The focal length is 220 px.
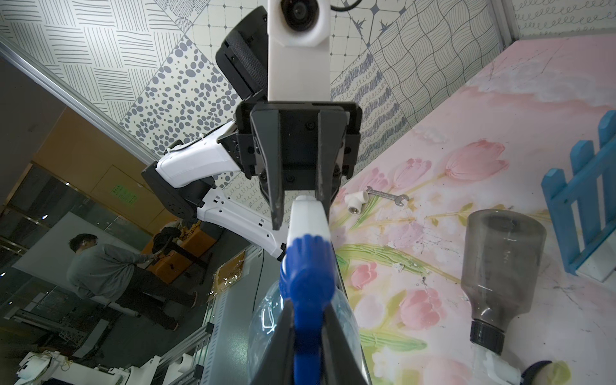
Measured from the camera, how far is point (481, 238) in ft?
0.958

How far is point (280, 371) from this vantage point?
59 mm

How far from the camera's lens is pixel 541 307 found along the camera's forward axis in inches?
10.65

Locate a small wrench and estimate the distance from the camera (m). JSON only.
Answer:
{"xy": [386, 195], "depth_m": 0.570}

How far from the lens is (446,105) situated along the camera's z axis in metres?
0.625

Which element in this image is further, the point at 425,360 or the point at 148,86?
the point at 148,86

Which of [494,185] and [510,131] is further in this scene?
[510,131]

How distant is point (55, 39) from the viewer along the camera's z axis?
0.527 meters

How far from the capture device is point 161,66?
0.577 meters

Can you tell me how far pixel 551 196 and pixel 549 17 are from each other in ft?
2.030

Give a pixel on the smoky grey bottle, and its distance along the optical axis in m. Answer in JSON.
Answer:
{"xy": [500, 260], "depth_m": 0.267}

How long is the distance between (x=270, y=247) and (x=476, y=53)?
79.6 centimetres

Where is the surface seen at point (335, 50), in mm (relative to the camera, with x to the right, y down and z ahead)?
(86, -363, 610)

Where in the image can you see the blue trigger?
[306, 277]

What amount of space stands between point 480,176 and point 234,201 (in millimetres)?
510

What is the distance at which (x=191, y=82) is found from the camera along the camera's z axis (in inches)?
23.69

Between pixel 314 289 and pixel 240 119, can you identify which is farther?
pixel 240 119

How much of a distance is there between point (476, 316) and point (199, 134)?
0.739 meters

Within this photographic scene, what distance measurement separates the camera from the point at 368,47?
613 millimetres

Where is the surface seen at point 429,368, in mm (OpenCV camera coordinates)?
(178, 241, 308)

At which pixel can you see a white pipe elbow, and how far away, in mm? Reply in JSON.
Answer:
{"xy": [357, 201], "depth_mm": 602}
